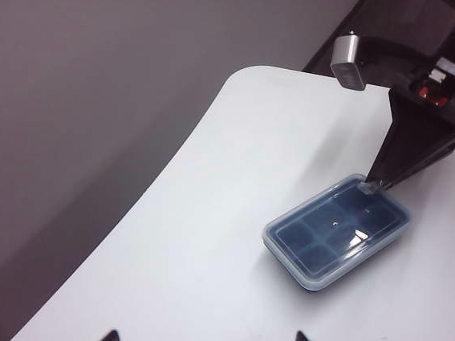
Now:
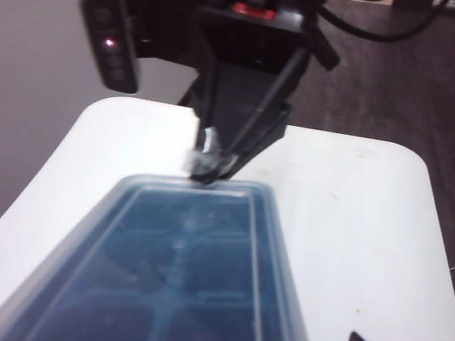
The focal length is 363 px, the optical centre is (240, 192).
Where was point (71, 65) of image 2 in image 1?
[210, 34]
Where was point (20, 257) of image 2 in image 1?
[177, 207]
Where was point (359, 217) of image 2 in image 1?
out of view
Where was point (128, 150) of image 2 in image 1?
[270, 117]
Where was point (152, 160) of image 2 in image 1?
[292, 128]
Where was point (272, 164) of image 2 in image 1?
hidden
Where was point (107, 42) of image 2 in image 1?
moved
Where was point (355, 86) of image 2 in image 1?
out of view
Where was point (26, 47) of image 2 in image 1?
[175, 17]
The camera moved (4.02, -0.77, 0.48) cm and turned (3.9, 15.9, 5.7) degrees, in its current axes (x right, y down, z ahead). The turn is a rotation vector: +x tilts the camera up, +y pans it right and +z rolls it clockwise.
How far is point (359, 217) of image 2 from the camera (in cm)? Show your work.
Same point in image 1: out of view, so can't triangulate
Depth by eye: about 39.1 cm
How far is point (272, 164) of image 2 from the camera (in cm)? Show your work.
Same point in image 1: hidden, so can't triangulate
Depth by eye: about 44.4 cm
